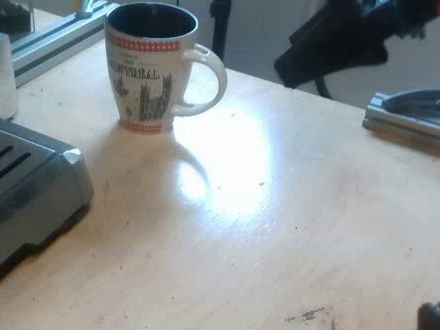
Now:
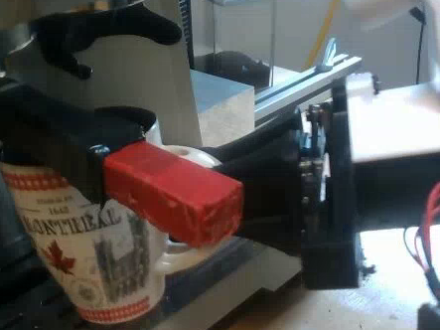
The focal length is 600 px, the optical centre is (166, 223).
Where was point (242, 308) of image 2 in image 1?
[10, 264]
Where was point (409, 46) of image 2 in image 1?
out of view
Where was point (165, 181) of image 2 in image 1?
out of view
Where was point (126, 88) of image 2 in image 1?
out of view
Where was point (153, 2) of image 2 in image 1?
out of view
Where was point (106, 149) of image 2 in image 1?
out of view
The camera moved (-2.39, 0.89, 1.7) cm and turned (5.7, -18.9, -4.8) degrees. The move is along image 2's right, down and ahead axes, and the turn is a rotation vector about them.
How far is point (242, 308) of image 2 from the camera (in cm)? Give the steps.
Match in image 1: (10, 264)
Lens distortion: small
Corrected for the turn = (10, 264) rotated by (-5.7, 18.9, 4.8) degrees = (205, 318)
Disparity in x = 205 - 242 = -37 px
Pixels from centre = 205 - 166 = 39 px
Depth = (focal length × move right - pixels from centre × move ahead) / disparity = (600 × (-2.39) - 39 × 1.7) / (-37) = (-1434 - 66.3) / (-37) = -1500.3 / (-37) = 40.5 cm
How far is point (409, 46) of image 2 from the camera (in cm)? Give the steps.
Match in image 1: out of view, so can't triangulate
Estimated depth ≈ 105.7 cm
